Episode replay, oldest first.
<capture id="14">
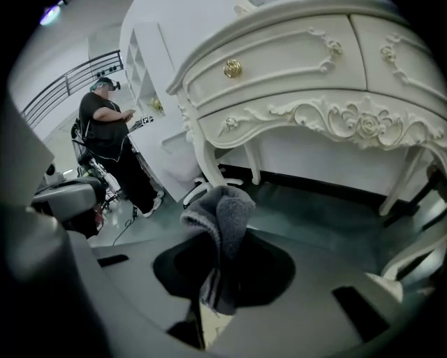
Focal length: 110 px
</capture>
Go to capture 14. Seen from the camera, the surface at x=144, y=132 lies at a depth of 68.3 centimetres.
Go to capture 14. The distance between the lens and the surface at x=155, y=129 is 74.4 centimetres.
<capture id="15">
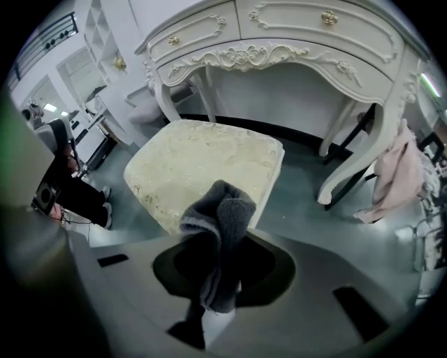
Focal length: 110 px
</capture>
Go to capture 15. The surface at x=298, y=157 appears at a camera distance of 64.7 centimetres.
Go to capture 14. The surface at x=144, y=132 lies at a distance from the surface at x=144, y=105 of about 87.1 centimetres.
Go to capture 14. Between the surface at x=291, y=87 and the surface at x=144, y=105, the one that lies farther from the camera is the surface at x=144, y=105.
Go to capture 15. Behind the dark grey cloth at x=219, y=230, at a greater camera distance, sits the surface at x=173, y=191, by 7.9 centimetres.
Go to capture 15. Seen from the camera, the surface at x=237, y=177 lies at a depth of 15.9 centimetres.
